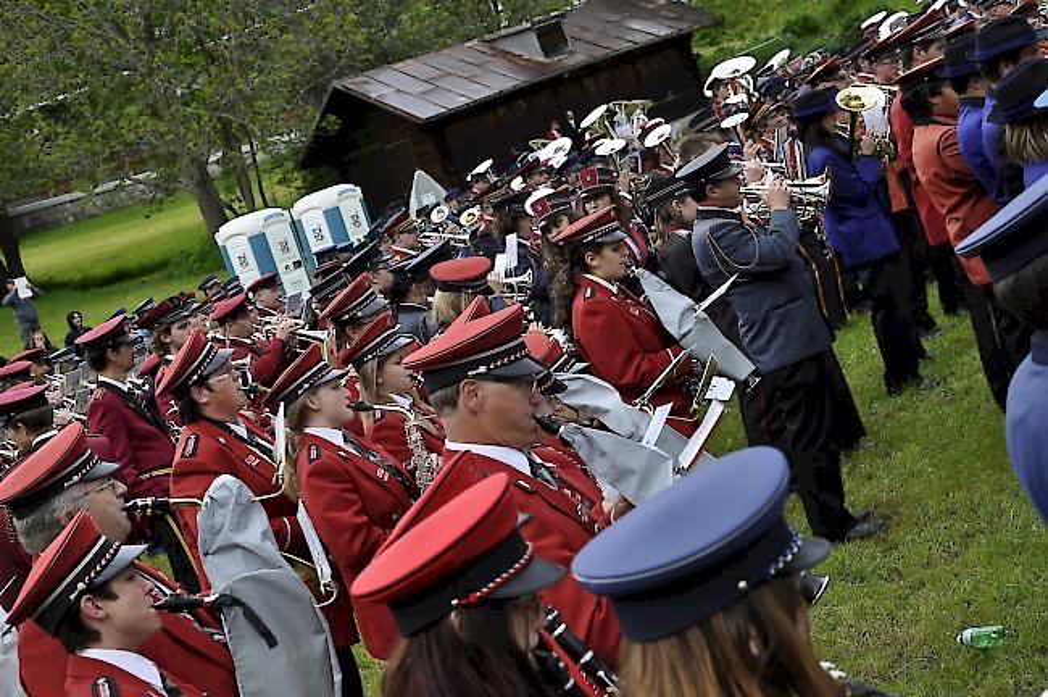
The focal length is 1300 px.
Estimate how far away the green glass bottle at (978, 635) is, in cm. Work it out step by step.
Edges: (955, 638), (1008, 636)
True size: about 24.0 cm
Apparent size = sqrt((1008 - 955)^2 + (638 - 636)^2) = 53 px
Distance from the camera = focal length * true size / apparent size = 1300 * 24.0 / 53 = 588.7 cm
